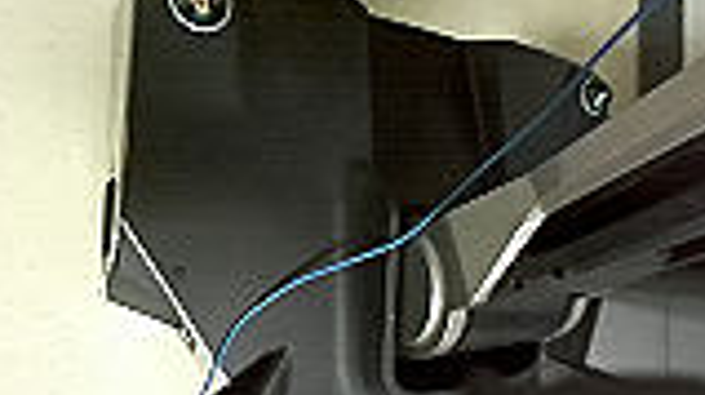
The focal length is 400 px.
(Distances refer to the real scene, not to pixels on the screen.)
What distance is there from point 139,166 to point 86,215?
0.317 metres

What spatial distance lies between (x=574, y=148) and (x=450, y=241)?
0.118 meters

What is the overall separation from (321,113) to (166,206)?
0.166 m

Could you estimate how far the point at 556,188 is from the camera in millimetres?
266

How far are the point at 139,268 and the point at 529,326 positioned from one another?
34.4cm

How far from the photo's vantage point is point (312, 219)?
374mm

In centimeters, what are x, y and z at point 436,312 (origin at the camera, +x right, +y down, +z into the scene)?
(6.9, 9.5, 33.1)

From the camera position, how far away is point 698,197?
191mm

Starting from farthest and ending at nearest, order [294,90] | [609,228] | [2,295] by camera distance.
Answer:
1. [2,295]
2. [294,90]
3. [609,228]

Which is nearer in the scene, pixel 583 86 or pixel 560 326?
pixel 560 326

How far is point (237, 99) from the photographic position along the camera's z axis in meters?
0.367

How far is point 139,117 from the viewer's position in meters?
0.333

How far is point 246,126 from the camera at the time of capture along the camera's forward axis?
36.7 centimetres

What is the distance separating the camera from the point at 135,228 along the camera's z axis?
0.319m

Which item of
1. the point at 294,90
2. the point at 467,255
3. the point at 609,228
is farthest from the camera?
the point at 294,90

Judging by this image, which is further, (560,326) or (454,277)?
(560,326)

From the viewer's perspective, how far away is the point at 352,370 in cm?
36.3

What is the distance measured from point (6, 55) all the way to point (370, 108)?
0.505 m

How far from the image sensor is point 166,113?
0.342 m

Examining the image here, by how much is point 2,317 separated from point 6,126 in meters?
0.255

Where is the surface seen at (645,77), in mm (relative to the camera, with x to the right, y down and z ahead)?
(782, -321, 1077)

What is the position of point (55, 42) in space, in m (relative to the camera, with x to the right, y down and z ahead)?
(-0.413, -0.216, 0.555)

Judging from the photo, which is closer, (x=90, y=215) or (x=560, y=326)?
(x=560, y=326)
